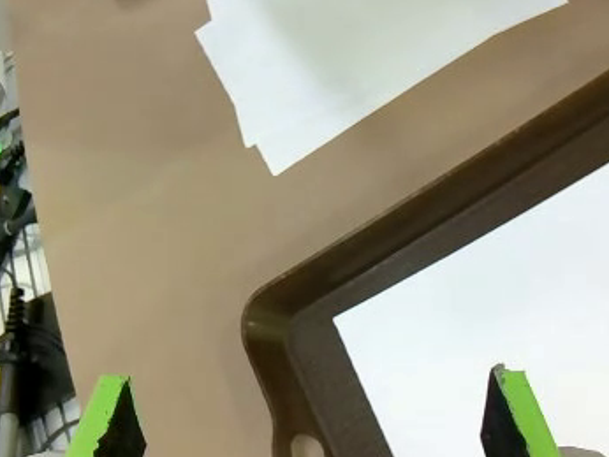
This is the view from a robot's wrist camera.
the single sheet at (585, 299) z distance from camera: 37.2 cm.
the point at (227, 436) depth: 43.2 cm.
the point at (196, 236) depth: 51.3 cm.
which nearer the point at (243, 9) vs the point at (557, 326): The point at (557, 326).
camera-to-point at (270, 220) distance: 49.2 cm.
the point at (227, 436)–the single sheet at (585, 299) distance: 25.8 cm.
